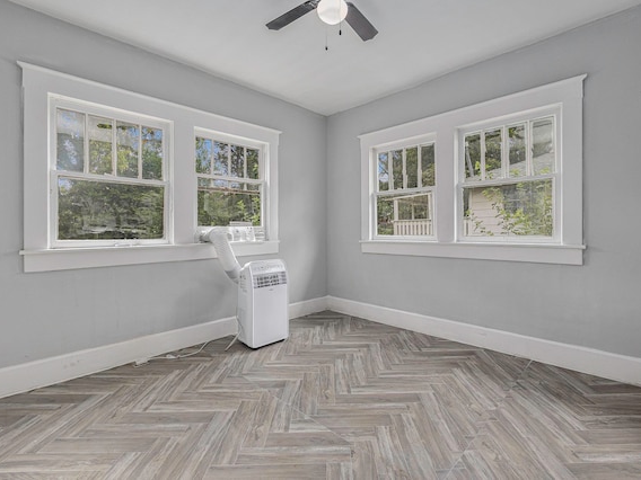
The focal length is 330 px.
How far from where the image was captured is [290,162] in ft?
14.2

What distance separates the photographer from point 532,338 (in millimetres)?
2918

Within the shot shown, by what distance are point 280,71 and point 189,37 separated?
3.03ft

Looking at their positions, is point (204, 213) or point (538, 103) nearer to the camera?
point (538, 103)

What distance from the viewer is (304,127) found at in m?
4.50

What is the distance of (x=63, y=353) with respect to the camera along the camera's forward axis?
2.69 m

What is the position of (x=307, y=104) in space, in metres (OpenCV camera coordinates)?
(-0.16, -1.78, 4.34)

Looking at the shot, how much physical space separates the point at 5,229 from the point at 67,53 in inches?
57.2

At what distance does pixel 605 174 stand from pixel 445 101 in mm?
1643

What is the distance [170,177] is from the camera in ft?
10.8

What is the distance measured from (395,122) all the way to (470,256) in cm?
182

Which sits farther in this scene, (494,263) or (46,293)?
(494,263)

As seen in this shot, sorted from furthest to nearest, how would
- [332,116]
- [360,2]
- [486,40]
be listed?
[332,116] → [486,40] → [360,2]

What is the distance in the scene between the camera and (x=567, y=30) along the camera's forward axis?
2701 millimetres

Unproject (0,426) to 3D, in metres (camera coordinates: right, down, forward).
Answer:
(-1.93, 1.13, 2.07)

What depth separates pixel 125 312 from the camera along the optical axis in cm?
301

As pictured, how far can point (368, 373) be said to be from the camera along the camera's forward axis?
2716mm

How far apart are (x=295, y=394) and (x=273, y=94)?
11.0ft

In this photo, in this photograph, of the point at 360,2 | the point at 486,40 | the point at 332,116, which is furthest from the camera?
the point at 332,116

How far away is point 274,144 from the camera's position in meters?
4.12

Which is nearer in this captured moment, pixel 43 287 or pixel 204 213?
pixel 43 287

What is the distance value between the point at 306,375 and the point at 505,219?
2385 mm

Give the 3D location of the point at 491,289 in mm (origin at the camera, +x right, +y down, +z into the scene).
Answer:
(1685, 482, 3192)
